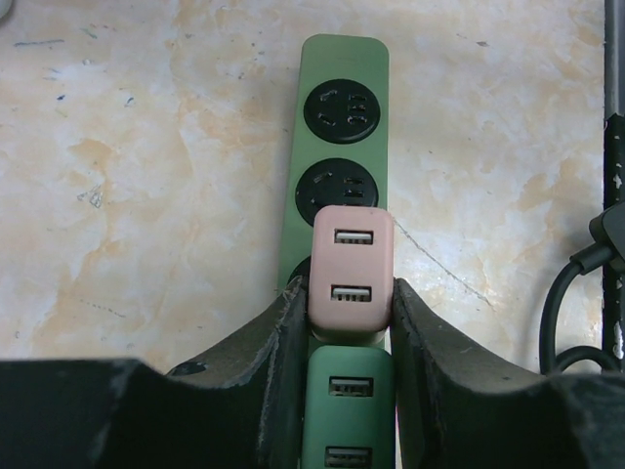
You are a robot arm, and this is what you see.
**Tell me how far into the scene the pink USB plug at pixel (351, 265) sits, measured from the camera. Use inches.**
About 5.1 inches.

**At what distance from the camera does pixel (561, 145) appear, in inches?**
About 9.5 inches.

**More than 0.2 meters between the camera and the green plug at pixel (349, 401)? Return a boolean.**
False

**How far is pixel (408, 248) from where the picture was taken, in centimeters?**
About 21.4 centimeters.

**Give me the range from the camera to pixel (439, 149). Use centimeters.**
About 23.6 centimeters.

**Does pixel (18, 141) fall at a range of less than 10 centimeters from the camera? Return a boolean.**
False

